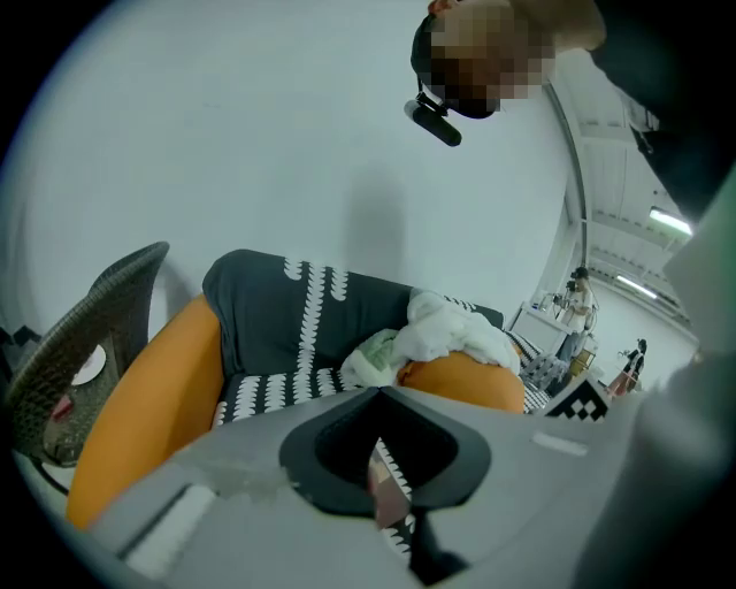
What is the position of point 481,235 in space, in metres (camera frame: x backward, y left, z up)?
(-0.700, -0.497, 0.313)

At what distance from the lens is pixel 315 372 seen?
471 millimetres

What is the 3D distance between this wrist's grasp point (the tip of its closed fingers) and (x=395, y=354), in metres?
0.367

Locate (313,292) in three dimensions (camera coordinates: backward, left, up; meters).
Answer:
(-0.437, 0.155, 0.027)

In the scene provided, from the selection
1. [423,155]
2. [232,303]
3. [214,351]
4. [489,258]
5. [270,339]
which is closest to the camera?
[214,351]

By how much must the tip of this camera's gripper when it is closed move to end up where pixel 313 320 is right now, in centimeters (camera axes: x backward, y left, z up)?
(-33.1, 16.5, 0.8)

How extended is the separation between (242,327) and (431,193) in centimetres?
68.7

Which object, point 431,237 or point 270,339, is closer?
point 270,339

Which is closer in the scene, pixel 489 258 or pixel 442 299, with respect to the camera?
pixel 442 299

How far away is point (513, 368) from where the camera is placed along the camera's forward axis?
24.11 inches

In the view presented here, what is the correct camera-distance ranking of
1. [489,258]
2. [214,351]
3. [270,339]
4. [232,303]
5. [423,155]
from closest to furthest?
[214,351] → [232,303] → [270,339] → [423,155] → [489,258]

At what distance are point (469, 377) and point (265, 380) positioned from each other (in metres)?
0.529

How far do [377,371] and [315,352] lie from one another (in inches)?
6.97

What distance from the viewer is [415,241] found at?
22.58 inches

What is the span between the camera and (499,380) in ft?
1.430

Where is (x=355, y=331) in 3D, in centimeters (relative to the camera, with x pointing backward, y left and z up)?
(-50.4, 5.1, -8.5)

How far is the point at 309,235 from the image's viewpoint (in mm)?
434

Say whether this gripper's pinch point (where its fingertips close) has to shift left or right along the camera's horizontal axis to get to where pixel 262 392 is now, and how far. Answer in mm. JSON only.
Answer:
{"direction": "left", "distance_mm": 264}

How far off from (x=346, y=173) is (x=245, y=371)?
0.577 meters

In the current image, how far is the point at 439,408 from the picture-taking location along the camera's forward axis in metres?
0.075

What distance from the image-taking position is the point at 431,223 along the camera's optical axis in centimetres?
57.1

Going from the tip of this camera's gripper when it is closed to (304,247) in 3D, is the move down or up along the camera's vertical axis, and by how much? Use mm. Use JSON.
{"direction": "up", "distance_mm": 203}

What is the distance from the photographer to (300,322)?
0.425 metres

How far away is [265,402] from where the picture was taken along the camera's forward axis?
12.59 inches

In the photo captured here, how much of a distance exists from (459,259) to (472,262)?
10.2 cm

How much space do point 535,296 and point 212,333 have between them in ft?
7.122

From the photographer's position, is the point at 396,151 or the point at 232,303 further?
the point at 396,151
